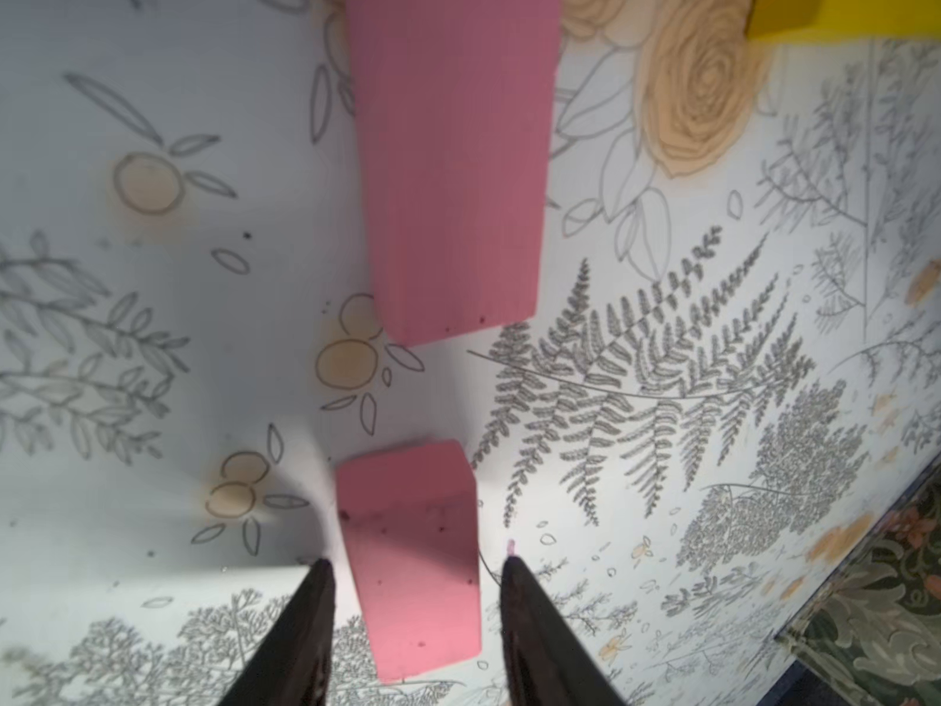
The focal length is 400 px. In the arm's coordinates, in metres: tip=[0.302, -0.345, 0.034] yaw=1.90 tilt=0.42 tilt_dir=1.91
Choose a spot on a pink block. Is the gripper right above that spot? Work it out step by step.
Pink block: at (409, 612)
Going straight down, the gripper lands at: (412, 575)
Offset right in the picture: about -0.002 m
Offset up in the picture: about -0.007 m
Picture right, in the arm's axes = (cos(yaw), sin(yaw)) = (cos(1.90), sin(1.90)) = (-0.323, 0.946)
Picture up, in the arm's axes = (-sin(yaw), cos(yaw)) = (-0.946, -0.323)
Move = offset right * picture right + offset up * picture up = -0.002 * (-0.323, 0.946) + (-0.007) * (-0.946, -0.323) = (0.007, 0.000) m
Target = tip + move = (0.302, -0.345) + (0.007, 0.000) = (0.309, -0.345) m
Length of the move = sqrt(0.007^2 + 0.000^2) = 0.007 m
Lined up (within 0.02 m)? 0.007 < 0.02, so yes
